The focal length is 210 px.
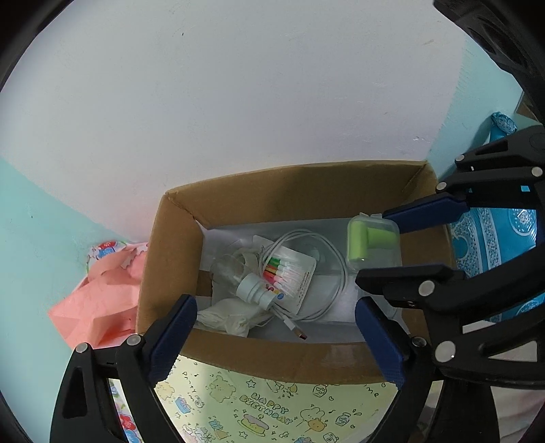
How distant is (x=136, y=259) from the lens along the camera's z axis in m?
0.290

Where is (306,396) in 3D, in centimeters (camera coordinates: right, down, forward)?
(4.3, 22.1, 21.2)

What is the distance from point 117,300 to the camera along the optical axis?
0.256 m

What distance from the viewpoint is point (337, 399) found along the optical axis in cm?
19.8

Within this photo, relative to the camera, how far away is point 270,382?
9.01 inches

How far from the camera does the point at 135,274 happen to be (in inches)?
11.11

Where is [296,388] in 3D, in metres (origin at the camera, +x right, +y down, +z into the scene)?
(0.031, 0.210, 0.220)

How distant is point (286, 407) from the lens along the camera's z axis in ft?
0.682

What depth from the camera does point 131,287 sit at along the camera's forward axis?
10.48 inches

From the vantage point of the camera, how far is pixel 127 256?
0.292m

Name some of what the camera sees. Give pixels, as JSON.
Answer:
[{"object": "pink paper", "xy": [99, 293]}, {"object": "crumpled tissue", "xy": [232, 317]}, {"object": "clear bottle", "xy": [238, 276]}, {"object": "white cable", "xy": [327, 269]}, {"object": "cardboard box", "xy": [290, 191]}]

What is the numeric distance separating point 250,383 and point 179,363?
0.360 ft
